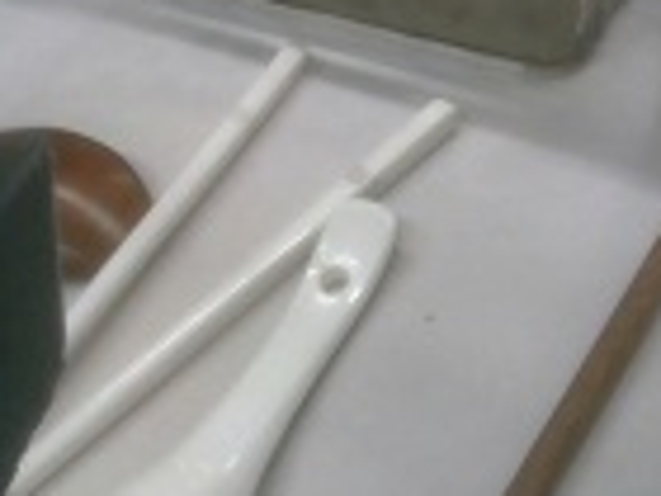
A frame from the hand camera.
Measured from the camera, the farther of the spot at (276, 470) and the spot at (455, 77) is the spot at (455, 77).
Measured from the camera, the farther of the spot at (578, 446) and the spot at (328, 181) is the spot at (328, 181).
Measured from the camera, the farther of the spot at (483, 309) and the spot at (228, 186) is the spot at (228, 186).
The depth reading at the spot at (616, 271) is 221 mm.
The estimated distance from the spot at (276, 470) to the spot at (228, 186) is 80 mm.
